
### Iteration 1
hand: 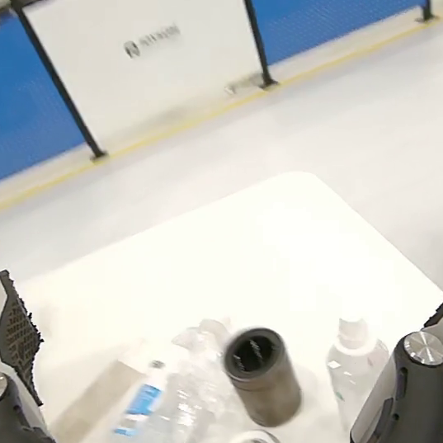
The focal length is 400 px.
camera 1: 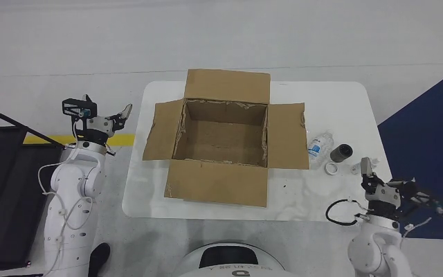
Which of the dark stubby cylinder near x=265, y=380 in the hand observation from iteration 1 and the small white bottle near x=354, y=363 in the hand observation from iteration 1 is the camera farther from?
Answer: dark stubby cylinder

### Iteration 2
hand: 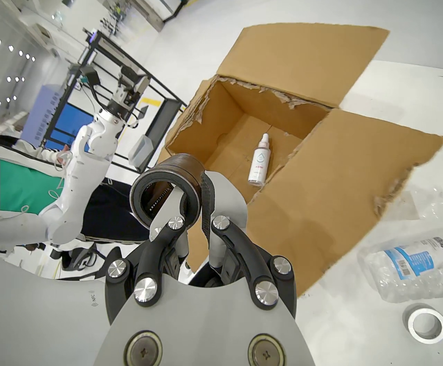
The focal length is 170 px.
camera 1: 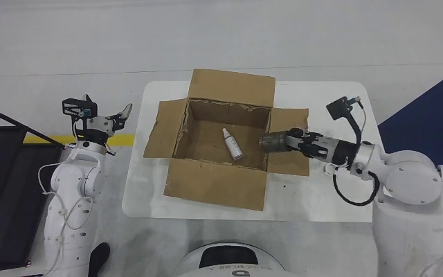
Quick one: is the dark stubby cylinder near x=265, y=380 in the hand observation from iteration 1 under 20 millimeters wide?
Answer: No.
